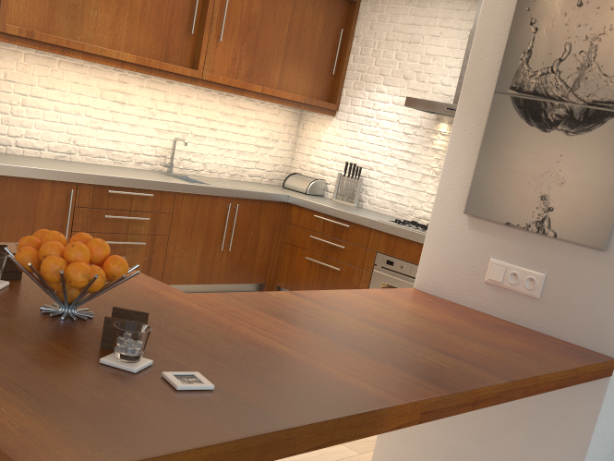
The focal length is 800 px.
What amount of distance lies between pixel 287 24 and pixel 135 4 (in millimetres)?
1503

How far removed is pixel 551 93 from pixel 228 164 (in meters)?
4.44

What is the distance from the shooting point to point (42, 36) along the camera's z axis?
5.41 meters

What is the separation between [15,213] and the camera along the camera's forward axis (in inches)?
211

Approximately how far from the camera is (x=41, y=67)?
594 cm

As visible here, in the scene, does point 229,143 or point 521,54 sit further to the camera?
point 229,143

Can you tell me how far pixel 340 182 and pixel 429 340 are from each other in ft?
15.7

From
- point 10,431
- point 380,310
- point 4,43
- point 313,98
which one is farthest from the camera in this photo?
point 313,98

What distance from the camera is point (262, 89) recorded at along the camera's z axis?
6.93 m

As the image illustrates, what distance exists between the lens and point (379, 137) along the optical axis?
24.2 ft

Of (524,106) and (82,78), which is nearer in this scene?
(524,106)

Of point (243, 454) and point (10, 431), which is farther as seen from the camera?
point (243, 454)

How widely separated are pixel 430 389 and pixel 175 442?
0.92m

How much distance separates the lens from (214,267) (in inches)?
267

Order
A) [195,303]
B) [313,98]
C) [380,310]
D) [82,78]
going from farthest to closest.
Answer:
[313,98], [82,78], [380,310], [195,303]

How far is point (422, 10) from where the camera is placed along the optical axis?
7.12 metres

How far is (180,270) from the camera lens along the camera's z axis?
21.4 feet

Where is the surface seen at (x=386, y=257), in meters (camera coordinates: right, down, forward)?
(0.64, 0.22, 6.51)

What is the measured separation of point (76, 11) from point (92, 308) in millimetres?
3765

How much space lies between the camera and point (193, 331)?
2313mm

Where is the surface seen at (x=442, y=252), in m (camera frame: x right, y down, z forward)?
(0.62, 0.10, 3.68)

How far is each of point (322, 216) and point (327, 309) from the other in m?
4.03

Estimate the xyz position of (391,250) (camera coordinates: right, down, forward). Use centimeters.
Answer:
(68, 17, 648)
